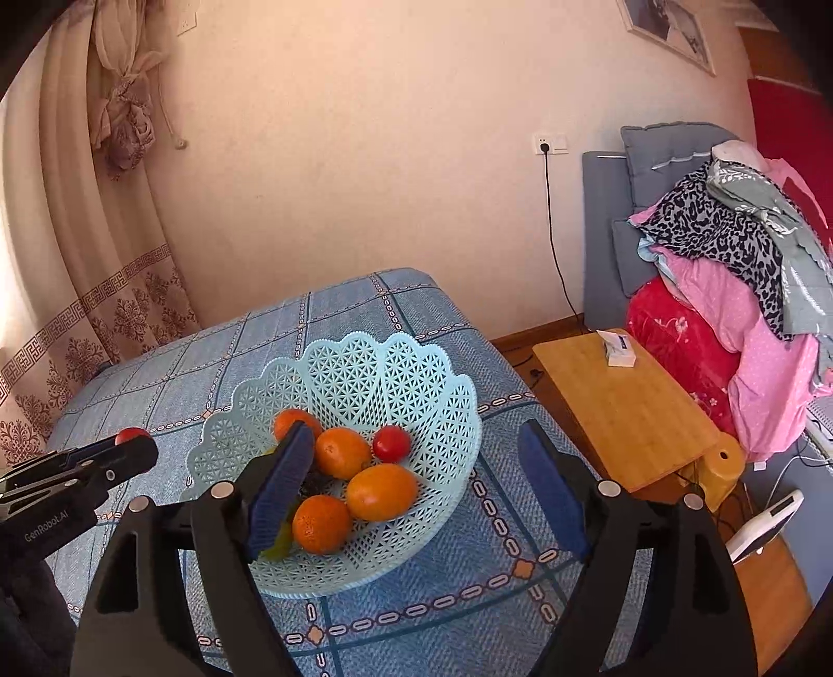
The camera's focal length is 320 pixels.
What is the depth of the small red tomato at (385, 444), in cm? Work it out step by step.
Physical size ≈ 2.7 cm
Endpoints: (371, 444), (411, 444)
Size in the image = 411 - 371 = 40 px
Distance = focal length · physical size / size in the image = 320 · 2.7 / 40 = 21.6 cm
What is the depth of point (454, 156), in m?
1.020
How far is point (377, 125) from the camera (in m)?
0.917
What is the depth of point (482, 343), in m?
0.328
